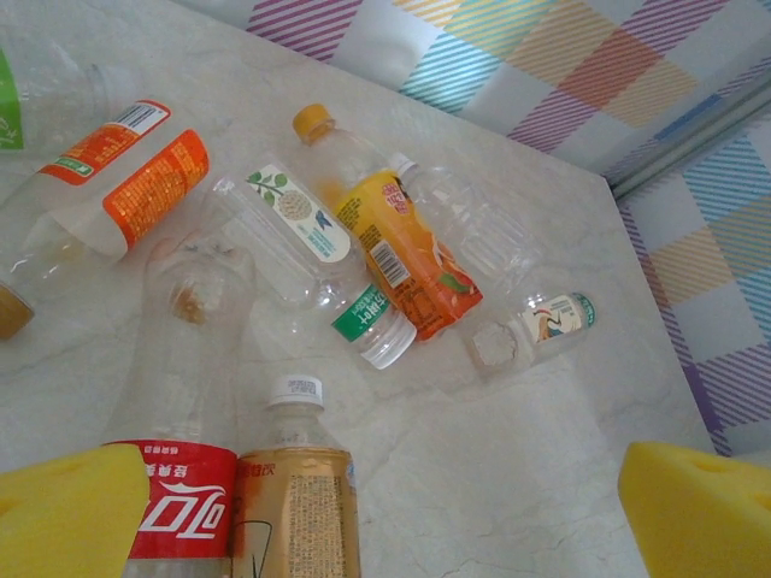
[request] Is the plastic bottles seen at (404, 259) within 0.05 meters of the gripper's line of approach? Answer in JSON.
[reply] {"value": false}
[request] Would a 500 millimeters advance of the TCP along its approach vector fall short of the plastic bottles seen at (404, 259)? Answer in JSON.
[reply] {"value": false}
